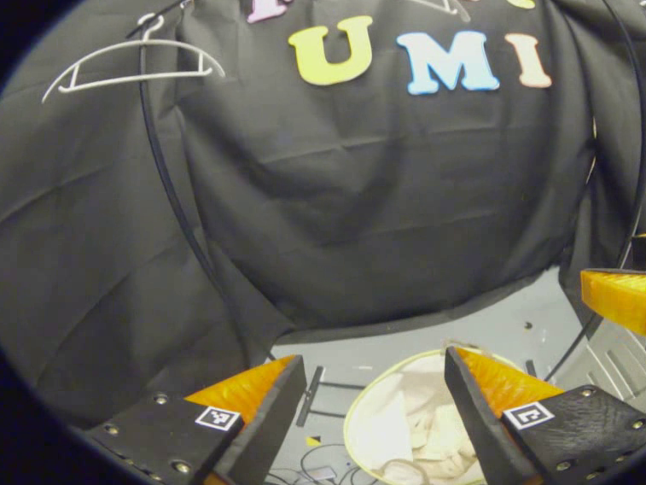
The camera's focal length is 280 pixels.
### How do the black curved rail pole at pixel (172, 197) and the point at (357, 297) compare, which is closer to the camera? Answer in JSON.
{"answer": "black curved rail pole at pixel (172, 197)"}

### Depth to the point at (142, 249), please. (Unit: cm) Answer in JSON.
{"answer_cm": 81.2}

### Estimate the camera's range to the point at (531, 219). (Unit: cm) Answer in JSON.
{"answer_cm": 95.5}

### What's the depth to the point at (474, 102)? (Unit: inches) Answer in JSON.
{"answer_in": 28.4}

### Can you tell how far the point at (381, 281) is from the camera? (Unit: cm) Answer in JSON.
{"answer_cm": 113.7}

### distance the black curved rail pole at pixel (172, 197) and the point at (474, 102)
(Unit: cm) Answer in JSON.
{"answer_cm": 97.3}

